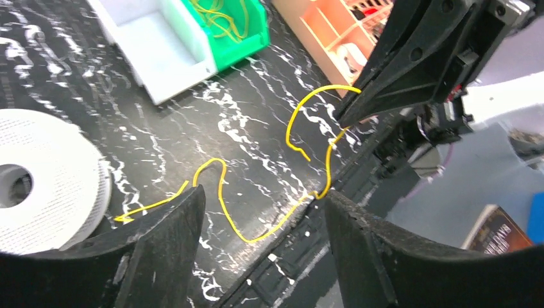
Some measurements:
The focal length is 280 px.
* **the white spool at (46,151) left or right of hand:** left
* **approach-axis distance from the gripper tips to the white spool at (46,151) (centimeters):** 14.5
